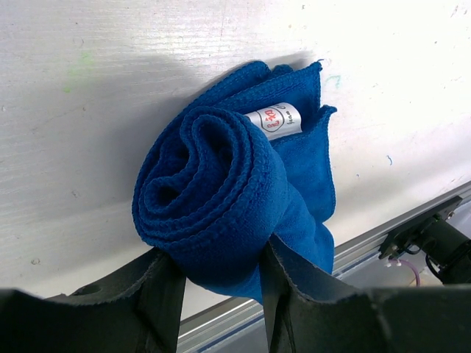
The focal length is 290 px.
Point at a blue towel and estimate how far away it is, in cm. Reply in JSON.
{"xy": [218, 187], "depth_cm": 10.9}
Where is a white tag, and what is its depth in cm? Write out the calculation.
Location: (278, 120)
Edges: (270, 107), (278, 137)
Size in pixels = sqrt((278 - 270)^2 + (137 - 107)^2) = 31 px
Physical size ≈ 1.6 cm
Depth = focal length * physical size / size in pixels = 290 * 1.6 / 31 = 15.0 cm
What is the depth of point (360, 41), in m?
0.17
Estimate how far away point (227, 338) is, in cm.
35.7
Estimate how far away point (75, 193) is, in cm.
13.5
